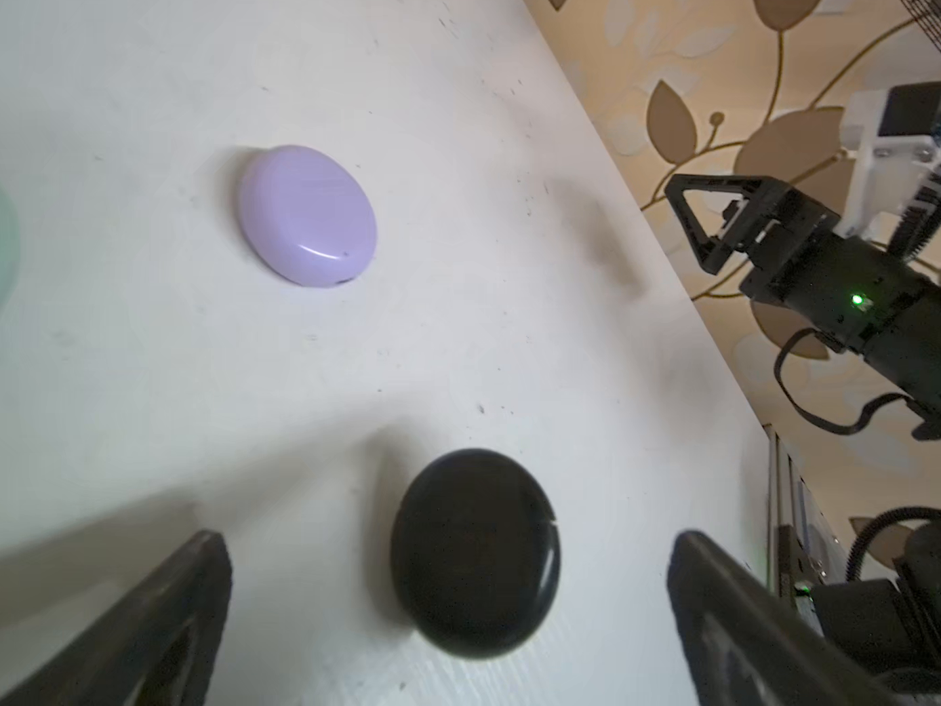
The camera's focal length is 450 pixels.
How far past the fingertips, in the pointing direction, is the lilac case at column 306, row 215?
Options: 8.2 cm | 16.0 cm | 60.1 cm | 31.0 cm

8.2 cm

How far past the fingertips, in the pointing direction, is the black case at column 475, row 551?
Options: 2.0 cm | 3.8 cm

2.0 cm

From the jaws, how far left or right is the lilac case at column 306, row 215?
Options: right 4.6 cm | left 4.6 cm

left 4.6 cm

As seen by the hand camera, should the hand move up or down to line up on the lilac case at column 306, row 215?
Options: up | down

up

Left/right offset of the black case at column 475, row 551 with respect to the end effector?

Right 0.7 cm.

